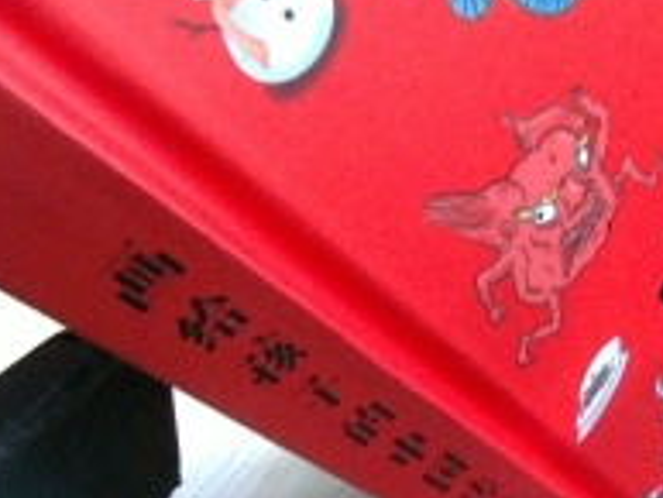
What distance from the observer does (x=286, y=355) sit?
0.068 m

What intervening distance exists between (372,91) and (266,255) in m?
0.016

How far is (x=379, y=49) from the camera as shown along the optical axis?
0.062 metres

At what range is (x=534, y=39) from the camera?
0.067 meters

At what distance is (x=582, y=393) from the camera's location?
3.25 inches

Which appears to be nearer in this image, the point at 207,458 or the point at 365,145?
the point at 365,145

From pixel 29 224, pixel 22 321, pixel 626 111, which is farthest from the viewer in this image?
pixel 22 321

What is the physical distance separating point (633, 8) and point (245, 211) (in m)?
0.051

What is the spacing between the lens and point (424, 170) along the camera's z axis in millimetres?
70

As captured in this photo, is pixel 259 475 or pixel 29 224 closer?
pixel 29 224

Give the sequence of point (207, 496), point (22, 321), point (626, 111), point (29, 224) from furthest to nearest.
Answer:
point (22, 321), point (207, 496), point (626, 111), point (29, 224)

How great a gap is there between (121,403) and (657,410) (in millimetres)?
65

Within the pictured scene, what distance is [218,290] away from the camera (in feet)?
0.206

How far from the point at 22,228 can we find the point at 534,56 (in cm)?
4.5

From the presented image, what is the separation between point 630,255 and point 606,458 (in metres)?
0.025

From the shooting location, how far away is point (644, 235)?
0.280 feet

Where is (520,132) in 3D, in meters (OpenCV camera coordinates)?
(0.017, -0.011, 0.067)

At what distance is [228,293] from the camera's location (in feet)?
0.210

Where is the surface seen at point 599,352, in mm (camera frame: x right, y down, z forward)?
(32, 12, 83)

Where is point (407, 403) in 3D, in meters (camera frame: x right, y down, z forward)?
(0.007, 0.015, 0.072)

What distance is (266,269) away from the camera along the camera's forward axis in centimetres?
6.3

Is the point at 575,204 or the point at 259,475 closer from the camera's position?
the point at 575,204

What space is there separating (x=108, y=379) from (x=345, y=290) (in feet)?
0.076
